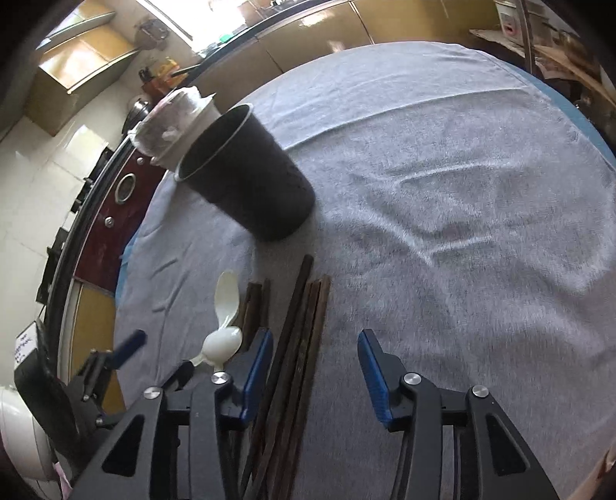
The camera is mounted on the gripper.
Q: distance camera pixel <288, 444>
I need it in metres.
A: 0.138 metres.
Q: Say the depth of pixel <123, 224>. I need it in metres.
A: 0.480 metres.
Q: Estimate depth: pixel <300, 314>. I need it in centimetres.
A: 17.1 centimetres.
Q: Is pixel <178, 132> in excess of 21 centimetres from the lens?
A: Yes.
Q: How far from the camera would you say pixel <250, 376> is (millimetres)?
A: 83 millimetres.
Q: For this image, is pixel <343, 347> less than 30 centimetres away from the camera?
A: Yes.
